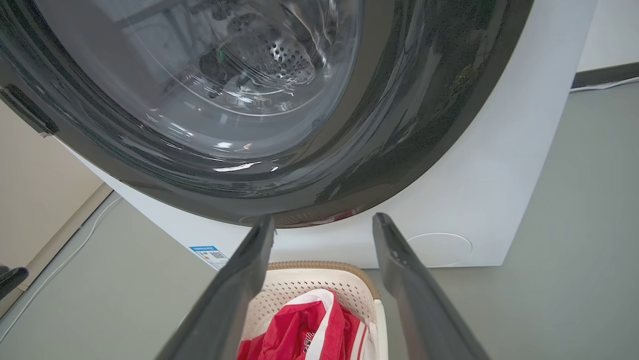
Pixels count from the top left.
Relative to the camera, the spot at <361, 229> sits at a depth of 38.0 cm.
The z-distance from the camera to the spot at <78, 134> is 27.6 cm.
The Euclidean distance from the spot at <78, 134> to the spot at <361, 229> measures 38.4 cm.
